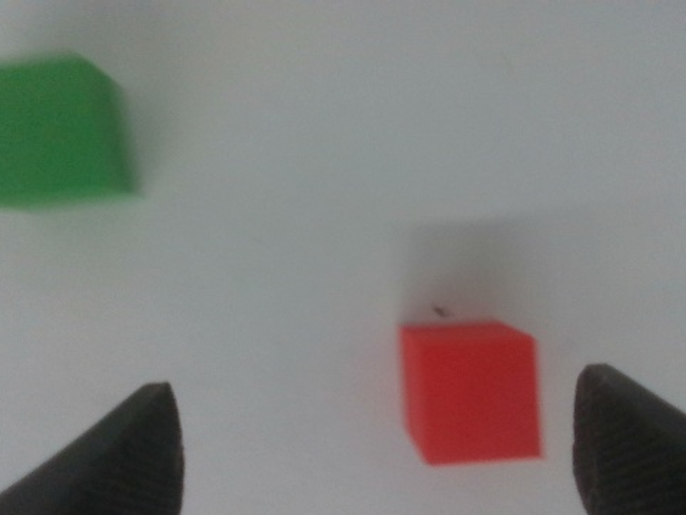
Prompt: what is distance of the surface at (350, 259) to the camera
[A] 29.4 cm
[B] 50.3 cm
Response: A

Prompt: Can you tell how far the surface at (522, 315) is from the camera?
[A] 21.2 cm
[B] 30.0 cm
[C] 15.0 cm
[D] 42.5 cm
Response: B

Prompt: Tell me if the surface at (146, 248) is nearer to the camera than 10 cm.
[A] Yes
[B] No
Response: B

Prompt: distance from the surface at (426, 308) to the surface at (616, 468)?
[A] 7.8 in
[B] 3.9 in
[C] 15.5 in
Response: A

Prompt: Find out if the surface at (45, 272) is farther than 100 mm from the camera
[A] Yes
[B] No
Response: A

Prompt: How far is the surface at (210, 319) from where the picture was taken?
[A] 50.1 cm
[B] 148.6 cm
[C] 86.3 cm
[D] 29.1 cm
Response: D

